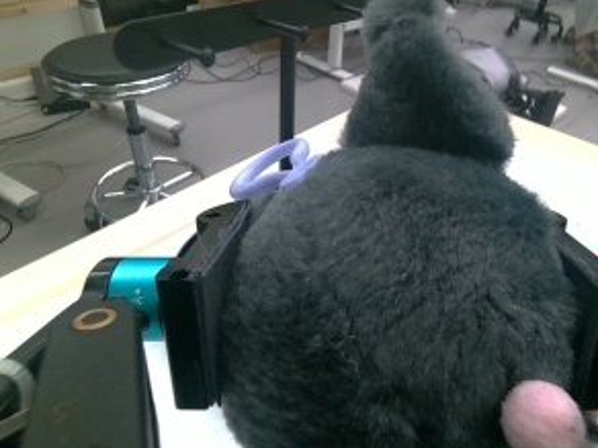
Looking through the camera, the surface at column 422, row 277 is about 6.9 cm away.
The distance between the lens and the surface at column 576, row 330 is 7.2 cm.
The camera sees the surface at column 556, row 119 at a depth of 208.1 cm.
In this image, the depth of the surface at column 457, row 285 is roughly 6.8 cm.
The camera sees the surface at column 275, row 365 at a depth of 7.3 cm.
